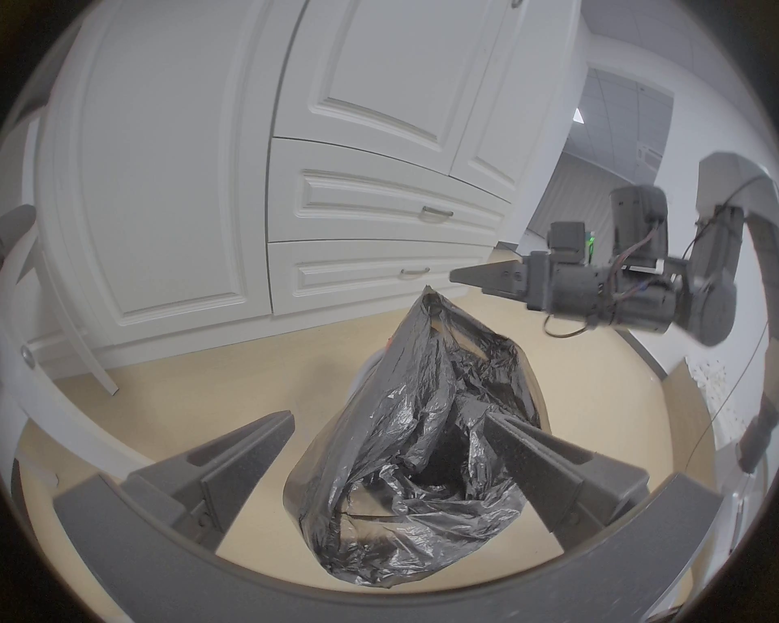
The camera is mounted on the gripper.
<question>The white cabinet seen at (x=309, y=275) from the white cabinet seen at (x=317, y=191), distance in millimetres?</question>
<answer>A straight line from the white cabinet seen at (x=309, y=275) to the white cabinet seen at (x=317, y=191) would be 181 mm long.</answer>
